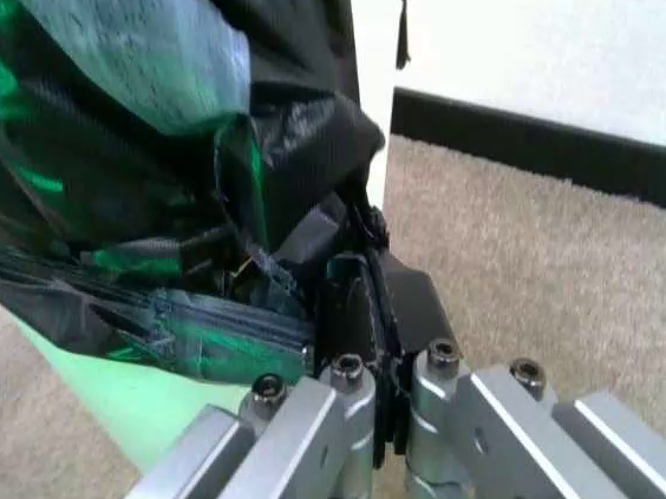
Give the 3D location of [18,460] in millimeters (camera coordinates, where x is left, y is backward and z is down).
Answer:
(257, -301, 129)

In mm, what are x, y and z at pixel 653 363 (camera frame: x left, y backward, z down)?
(-266, -321, 72)

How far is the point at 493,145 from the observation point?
1.590ft

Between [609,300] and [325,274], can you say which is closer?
[325,274]

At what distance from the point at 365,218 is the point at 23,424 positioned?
14.09 inches

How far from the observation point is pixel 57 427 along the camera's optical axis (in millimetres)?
317

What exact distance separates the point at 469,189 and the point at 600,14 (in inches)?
6.85

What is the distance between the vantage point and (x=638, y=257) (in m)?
0.387

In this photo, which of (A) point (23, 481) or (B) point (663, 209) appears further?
(B) point (663, 209)

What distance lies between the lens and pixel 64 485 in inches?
11.34

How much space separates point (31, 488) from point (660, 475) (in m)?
0.383

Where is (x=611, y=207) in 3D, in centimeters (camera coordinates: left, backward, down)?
(-30.9, -43.1, -3.5)

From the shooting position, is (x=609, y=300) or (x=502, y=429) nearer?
(x=502, y=429)

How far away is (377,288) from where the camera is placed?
12.2 cm

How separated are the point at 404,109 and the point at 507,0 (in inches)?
5.98

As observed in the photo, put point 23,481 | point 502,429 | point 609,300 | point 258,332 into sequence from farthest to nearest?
point 609,300
point 23,481
point 258,332
point 502,429

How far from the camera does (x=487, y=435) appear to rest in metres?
0.076

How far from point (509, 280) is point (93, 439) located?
392mm

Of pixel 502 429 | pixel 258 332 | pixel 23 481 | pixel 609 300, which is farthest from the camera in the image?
pixel 609 300

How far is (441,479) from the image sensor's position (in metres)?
0.093

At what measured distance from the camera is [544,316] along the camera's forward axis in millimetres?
355

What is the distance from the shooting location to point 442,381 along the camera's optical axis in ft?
0.295

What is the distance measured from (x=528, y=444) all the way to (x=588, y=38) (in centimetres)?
43.6
